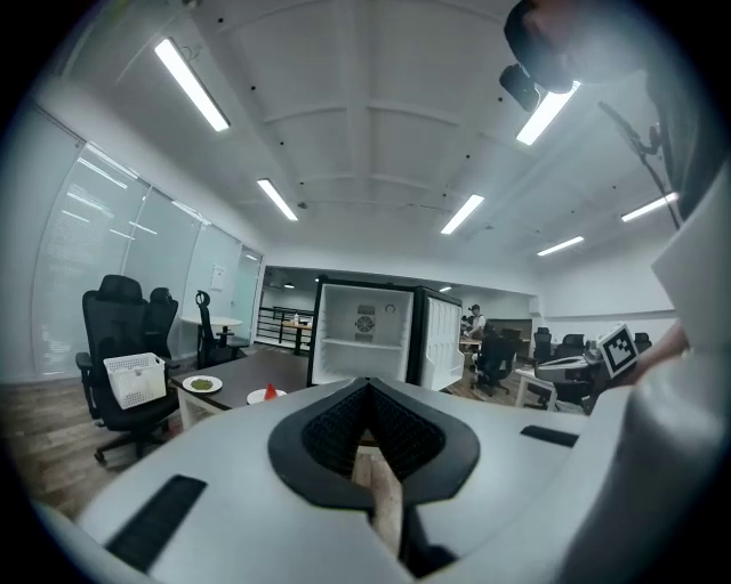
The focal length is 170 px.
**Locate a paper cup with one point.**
not in frame

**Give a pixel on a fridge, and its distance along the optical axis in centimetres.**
<366, 335>, 89 cm

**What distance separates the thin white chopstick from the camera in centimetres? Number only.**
no thin white chopstick visible

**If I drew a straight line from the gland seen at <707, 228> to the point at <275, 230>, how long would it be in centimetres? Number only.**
gland not found

